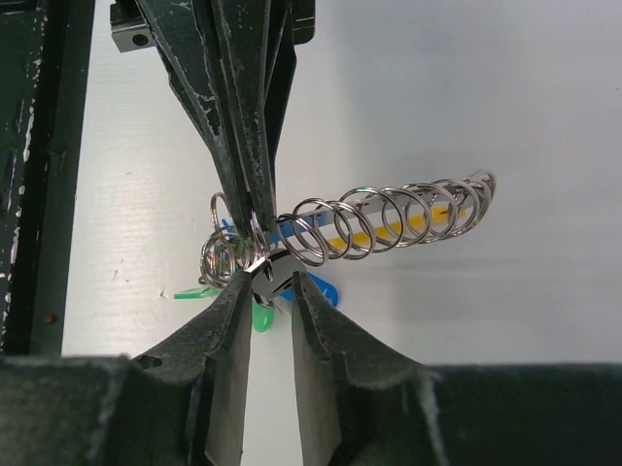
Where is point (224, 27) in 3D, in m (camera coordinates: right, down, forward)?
(-0.024, -0.056, 0.112)

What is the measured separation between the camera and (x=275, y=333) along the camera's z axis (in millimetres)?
278

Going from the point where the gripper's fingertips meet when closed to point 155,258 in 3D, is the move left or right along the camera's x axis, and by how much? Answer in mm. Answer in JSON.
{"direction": "left", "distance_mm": 96}

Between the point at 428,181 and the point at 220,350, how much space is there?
25.8 centimetres

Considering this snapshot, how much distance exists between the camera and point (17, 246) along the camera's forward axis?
286mm

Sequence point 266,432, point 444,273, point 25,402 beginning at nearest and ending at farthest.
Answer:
1. point 25,402
2. point 266,432
3. point 444,273

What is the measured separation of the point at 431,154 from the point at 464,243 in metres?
0.069

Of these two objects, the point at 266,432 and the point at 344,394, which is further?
the point at 266,432

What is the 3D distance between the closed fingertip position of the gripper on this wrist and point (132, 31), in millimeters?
110

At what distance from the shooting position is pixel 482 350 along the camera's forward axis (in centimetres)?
28.0

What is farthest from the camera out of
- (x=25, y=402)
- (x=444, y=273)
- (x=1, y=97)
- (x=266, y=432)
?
(x=1, y=97)

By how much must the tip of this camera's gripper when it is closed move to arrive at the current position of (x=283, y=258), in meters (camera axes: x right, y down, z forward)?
(0.005, -0.008, -0.002)

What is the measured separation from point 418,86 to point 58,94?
29.1 cm

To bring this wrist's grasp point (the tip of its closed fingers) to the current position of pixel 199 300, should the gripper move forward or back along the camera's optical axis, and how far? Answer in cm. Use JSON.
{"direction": "forward", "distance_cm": 13.3}

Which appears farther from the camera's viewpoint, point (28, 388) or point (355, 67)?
point (355, 67)

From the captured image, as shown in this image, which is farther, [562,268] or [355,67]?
[355,67]

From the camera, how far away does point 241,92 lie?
118mm

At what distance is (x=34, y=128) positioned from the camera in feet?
1.023

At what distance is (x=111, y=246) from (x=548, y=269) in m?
0.304

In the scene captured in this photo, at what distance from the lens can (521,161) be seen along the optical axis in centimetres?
31.5

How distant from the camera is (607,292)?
292 millimetres

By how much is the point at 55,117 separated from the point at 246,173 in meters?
0.283

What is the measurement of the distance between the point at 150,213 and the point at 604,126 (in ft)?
1.116

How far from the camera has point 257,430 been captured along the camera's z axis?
0.862ft

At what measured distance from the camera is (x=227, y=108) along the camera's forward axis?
4.72 inches

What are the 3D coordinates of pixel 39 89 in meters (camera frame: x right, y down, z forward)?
(-0.221, -0.117, 0.320)

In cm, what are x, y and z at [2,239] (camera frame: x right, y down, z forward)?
(-22.6, 0.5, 28.6)
